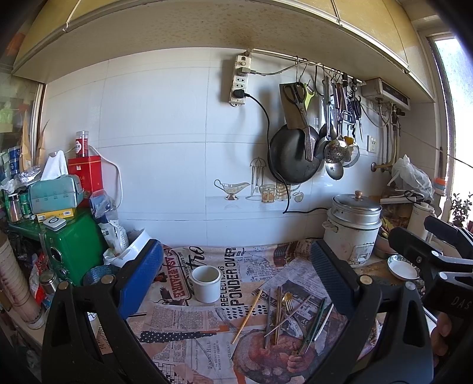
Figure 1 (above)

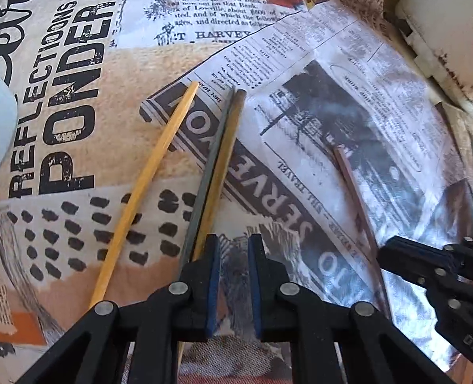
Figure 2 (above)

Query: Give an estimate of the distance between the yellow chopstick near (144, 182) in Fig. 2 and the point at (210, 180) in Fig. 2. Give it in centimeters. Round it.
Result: Approx. 4 cm.
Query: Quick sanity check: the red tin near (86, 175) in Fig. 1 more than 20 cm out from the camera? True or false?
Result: True.
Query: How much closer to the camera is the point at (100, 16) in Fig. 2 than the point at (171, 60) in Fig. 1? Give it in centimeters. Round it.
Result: 37 cm.
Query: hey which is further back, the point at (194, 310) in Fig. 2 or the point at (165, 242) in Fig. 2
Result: The point at (165, 242) in Fig. 2.
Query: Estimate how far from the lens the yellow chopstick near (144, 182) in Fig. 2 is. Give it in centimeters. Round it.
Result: Approx. 13 cm.
